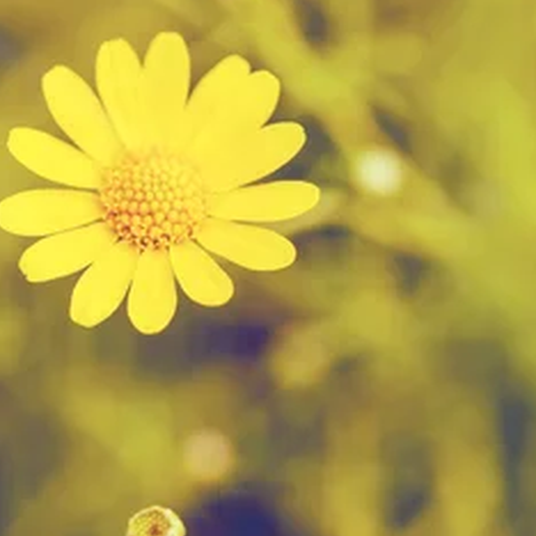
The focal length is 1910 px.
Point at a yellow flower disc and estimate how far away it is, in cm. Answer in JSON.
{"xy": [154, 184], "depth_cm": 12.2}
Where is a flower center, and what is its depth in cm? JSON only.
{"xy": [154, 200], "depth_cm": 12.2}
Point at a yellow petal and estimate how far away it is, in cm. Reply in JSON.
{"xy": [166, 83], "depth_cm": 12.3}
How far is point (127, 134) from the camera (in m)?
0.126
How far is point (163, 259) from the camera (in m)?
0.121
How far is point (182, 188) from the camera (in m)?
0.122
